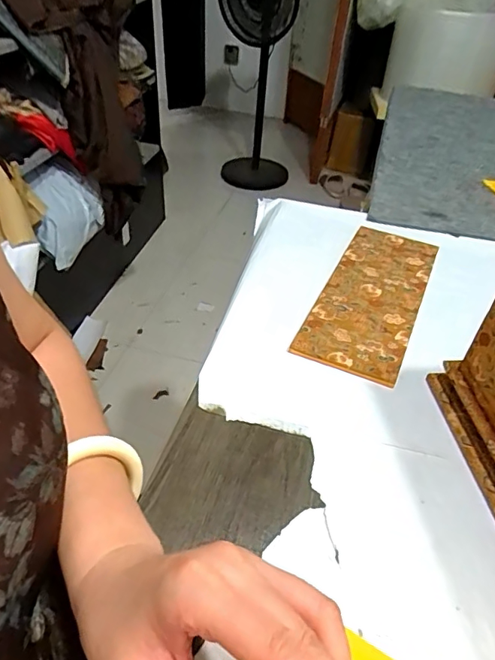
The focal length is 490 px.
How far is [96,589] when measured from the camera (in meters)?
0.220

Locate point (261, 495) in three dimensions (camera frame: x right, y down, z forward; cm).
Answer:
(1.1, 12.9, 36.5)

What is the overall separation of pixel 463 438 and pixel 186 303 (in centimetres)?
149.2

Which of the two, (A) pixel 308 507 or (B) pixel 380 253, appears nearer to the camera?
(A) pixel 308 507

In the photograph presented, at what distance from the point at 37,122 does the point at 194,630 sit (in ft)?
4.446

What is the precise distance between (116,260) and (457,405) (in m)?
1.567

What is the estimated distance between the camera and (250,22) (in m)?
2.347

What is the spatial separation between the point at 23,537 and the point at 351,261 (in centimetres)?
50.0

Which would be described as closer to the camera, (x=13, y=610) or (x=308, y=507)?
(x=13, y=610)

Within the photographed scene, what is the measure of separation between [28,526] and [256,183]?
2.621m

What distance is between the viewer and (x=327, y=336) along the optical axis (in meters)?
0.504

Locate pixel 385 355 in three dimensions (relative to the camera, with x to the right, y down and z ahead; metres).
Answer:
(0.138, 0.027, 0.484)

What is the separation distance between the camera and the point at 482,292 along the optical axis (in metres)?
0.615

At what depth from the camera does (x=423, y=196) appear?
0.764 m

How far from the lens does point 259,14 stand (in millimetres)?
2241

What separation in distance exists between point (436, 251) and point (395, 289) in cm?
11.6

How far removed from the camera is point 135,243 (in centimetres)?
179.8

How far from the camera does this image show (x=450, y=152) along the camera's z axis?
0.884 meters

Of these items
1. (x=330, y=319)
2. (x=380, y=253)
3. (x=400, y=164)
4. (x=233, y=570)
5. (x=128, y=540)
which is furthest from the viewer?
(x=400, y=164)

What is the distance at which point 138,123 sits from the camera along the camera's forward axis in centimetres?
181.2

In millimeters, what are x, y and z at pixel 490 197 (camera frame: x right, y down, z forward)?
(374, -201, 773)

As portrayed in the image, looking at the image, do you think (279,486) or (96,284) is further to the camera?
(96,284)

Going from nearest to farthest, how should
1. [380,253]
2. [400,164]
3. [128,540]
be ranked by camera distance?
[128,540] → [380,253] → [400,164]
